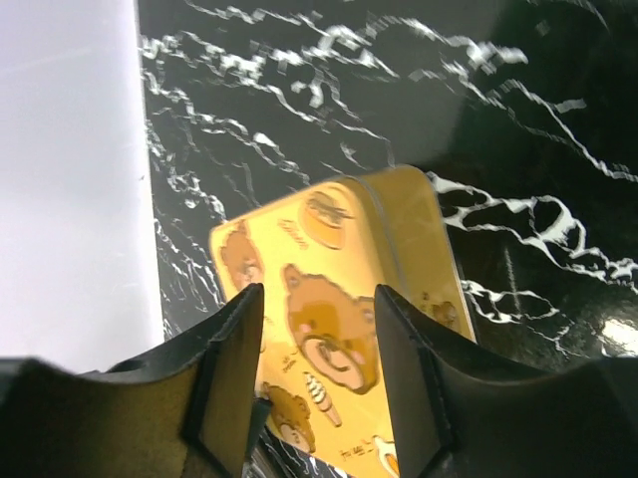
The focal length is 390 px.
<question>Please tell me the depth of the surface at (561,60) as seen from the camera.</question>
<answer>That's 0.16 metres.</answer>
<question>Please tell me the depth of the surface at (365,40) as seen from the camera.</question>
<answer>That's 0.23 metres.</answer>
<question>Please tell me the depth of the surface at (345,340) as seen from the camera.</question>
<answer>That's 0.21 metres.</answer>
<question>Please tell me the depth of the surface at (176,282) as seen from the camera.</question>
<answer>That's 0.60 metres.</answer>
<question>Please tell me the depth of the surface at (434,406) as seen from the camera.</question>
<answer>That's 0.07 metres.</answer>
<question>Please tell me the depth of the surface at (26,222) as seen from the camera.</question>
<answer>That's 0.52 metres.</answer>
